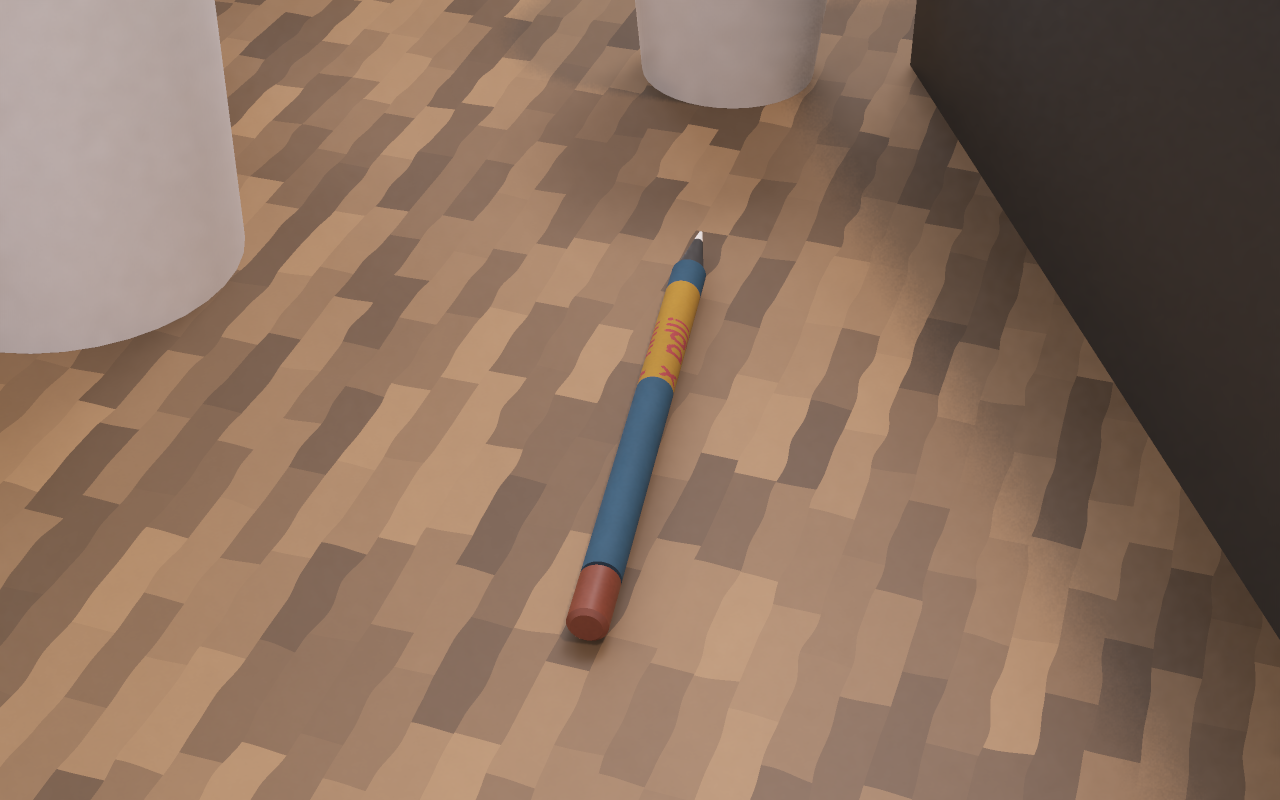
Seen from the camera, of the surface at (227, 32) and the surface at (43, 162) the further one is the surface at (227, 32).
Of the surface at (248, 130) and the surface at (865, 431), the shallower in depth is the surface at (865, 431).
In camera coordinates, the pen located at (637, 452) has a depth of 40.6 cm.
